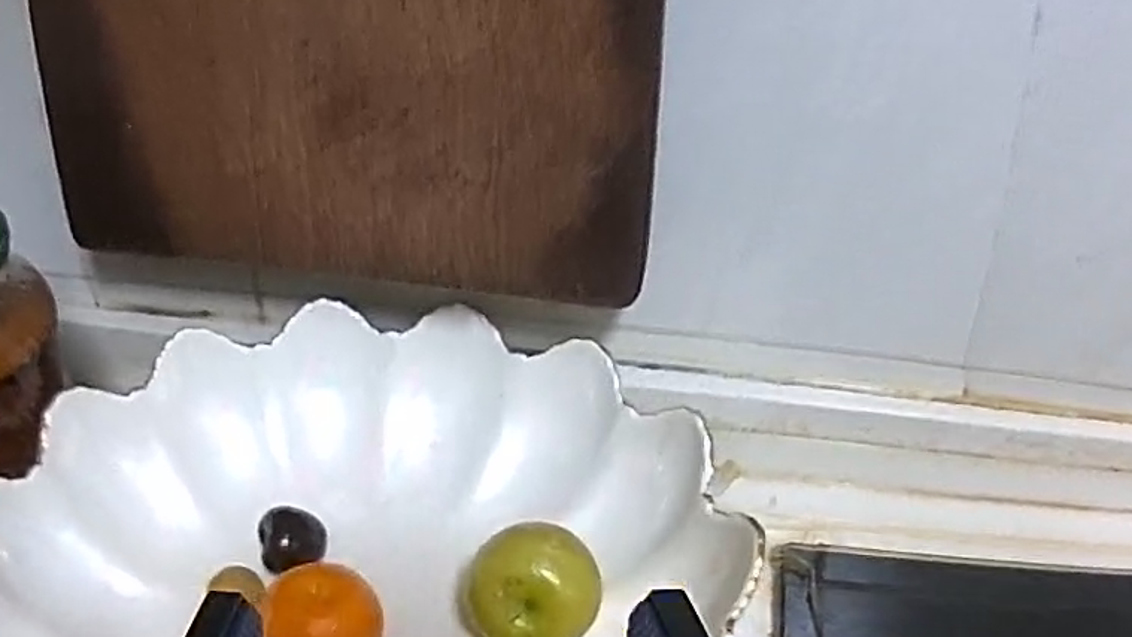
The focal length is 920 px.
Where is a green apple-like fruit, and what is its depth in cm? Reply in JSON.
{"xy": [534, 587], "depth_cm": 30.4}
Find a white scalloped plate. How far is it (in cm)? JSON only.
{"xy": [427, 439], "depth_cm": 40.6}
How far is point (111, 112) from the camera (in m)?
0.37
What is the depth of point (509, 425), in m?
0.40
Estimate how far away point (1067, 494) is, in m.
0.37
